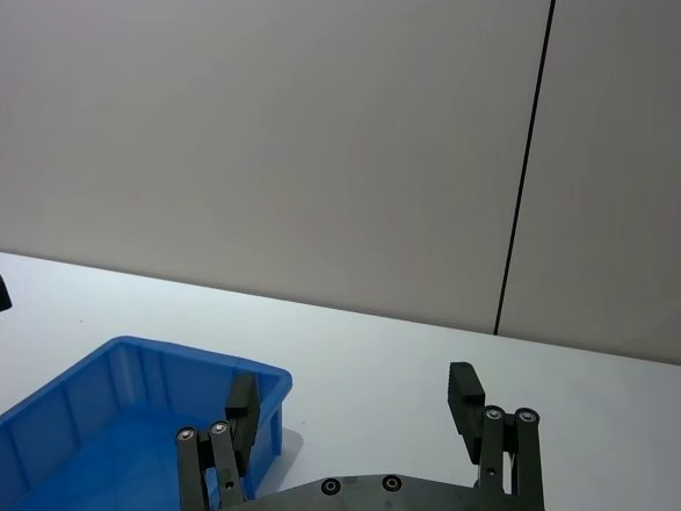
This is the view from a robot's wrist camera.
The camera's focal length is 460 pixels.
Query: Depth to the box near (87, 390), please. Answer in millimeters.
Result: ~375 mm.
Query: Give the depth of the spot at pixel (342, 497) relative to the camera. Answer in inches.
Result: ~3.9 in.
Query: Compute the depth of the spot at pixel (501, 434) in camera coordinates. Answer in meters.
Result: ~0.135 m.
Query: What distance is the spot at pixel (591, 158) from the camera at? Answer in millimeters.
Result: ~461 mm.
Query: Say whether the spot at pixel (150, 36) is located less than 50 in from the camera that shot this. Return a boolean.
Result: True
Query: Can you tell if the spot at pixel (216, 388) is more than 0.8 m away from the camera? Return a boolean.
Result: False
